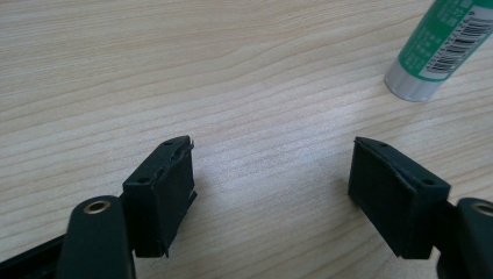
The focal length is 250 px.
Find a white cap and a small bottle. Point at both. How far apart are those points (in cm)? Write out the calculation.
White cap: at (413, 90), depth ~ 12.3 cm
Small bottle: at (454, 28), depth ~ 9.6 cm
Gap in the image plane ~ 1.8 cm
Depth gap = 12.3 - 9.6 = 2.7 cm
Straight-line distance = sqrt(gap in the image plane**2 + depth gap**2) = sqrt(1.8**2 + 2.7**2) = 3.2 cm
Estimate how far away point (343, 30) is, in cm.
15.6
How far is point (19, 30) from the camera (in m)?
0.155
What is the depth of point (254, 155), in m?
0.114
